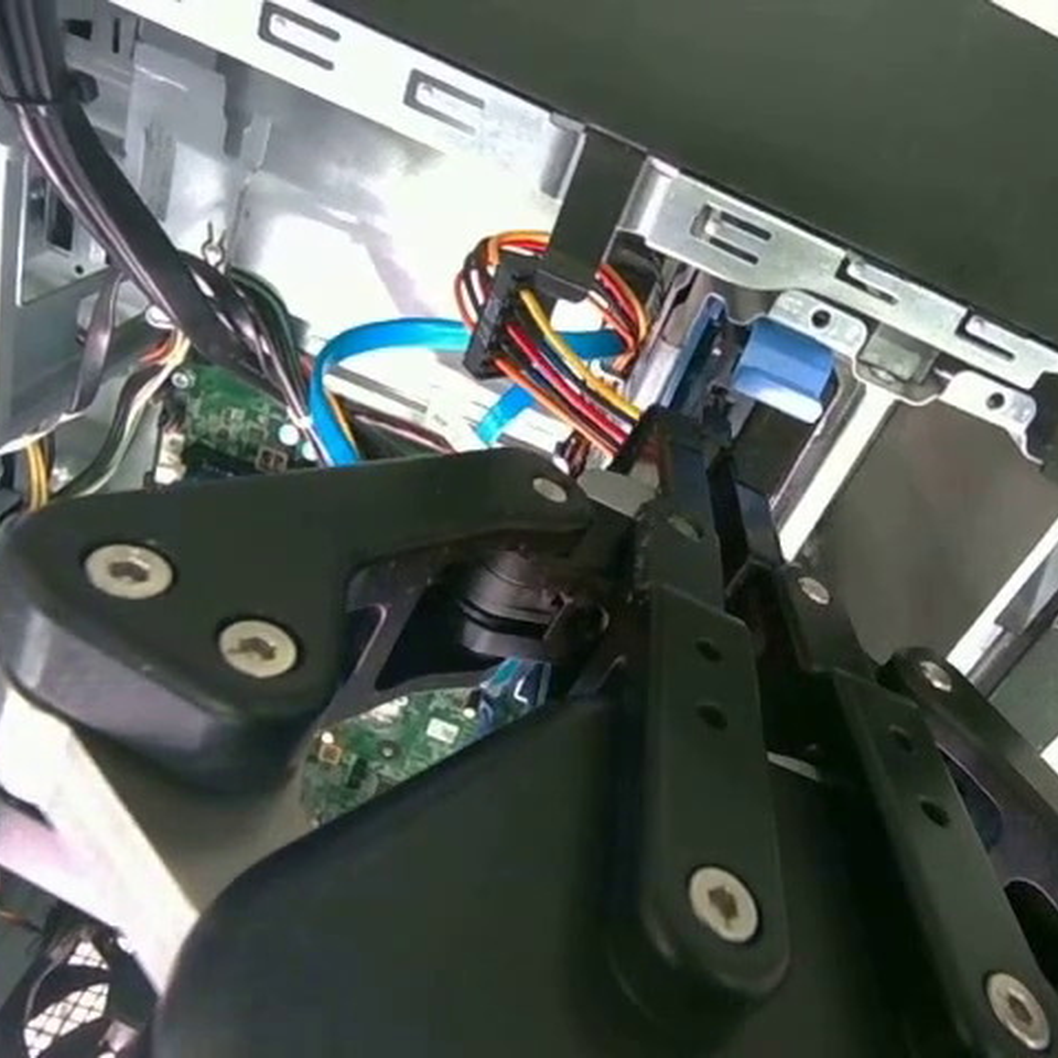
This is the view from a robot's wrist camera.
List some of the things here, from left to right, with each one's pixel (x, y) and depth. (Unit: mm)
green circuit board: [232, 426], 326 mm
green circuit board: [353, 761], 410 mm
multicolored power cable: [532, 353], 169 mm
blue plastic latch: [783, 369], 157 mm

